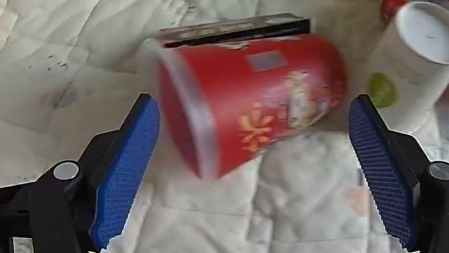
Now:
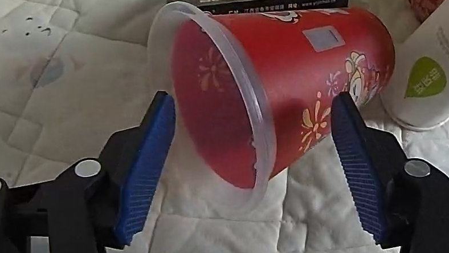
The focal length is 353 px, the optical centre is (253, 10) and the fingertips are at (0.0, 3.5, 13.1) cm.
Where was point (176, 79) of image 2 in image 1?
[161, 100]
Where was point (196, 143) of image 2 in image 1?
[178, 148]
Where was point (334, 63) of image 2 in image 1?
[276, 80]
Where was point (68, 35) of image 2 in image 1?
[81, 69]
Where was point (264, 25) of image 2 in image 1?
[213, 53]
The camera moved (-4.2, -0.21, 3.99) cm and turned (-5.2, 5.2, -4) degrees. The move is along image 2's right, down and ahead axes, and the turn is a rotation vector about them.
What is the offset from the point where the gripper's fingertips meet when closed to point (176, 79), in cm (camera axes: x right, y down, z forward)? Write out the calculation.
Match in image 1: (161, 100)
Lens distortion: too large to triangulate
Depth by eye ≈ 16.7 cm
Right of the camera ≈ -3.8 cm
Down from the camera ≈ 3.3 cm
Offset = (right, down, depth) - fingertips = (-3.8, 3.3, 16.7) - (0.0, 3.5, 13.1) = (-3.8, -0.2, 3.6) cm
Between the fingers? no
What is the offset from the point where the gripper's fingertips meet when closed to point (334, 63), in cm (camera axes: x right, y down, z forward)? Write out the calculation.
Match in image 1: (276, 80)
Lens distortion: small
With the camera's turn undone = (276, 80) rotated by (5.2, -5.2, 4) degrees = (240, 47)
Parallax in x = 240 - 334 = -94 px
Pixels from centre = 240 - 253 = -13 px
Depth = (focal length × move right - pixels from centre × move ahead) / parallax = (353 × (-4.2) - (-13) × 3.99) / (-94) = (-1482.6 - (-51.87)) / (-94) = -1430.73 / (-94) = 15.2 cm
Right of the camera = (x - centre x) × depth / focal length = (334 - 253) × 15.2 / 353 = 3.5 cm
Down from the camera = (y - centre y) × depth / focal length = (63 - 10) × 15.2 / 353 = 2.3 cm
Offset = (right, down, depth) - fingertips = (3.5, 2.3, 15.2) - (0.0, 3.5, 13.1) = (3.5, -1.2, 2.1) cm
Between the fingers? no
